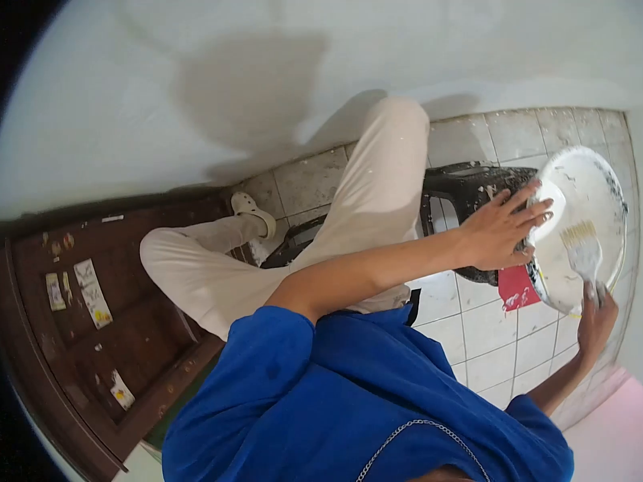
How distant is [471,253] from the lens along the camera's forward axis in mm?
271

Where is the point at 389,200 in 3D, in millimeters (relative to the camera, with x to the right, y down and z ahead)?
(102, -62, 360)

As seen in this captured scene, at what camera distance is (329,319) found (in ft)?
1.181

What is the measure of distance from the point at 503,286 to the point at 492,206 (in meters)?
0.289

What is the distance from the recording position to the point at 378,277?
0.285 m

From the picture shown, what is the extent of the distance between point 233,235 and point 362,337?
546mm

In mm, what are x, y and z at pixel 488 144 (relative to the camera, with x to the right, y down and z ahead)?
(680, -413, 801)

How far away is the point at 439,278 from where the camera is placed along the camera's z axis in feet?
3.153

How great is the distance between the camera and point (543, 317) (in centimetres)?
87.2

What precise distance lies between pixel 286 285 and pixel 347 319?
0.399 ft

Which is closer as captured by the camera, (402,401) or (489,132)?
(402,401)

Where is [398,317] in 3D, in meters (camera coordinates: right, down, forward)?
(0.135, 0.138, 0.415)

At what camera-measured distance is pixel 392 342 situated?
32.3cm

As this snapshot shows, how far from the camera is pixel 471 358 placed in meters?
0.990

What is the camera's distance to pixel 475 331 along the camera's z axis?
3.141 ft

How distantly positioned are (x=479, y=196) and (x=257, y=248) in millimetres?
923

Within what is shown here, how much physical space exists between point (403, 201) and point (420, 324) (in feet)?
2.839

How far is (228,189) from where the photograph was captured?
99.6 cm

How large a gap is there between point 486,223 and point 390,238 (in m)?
0.149
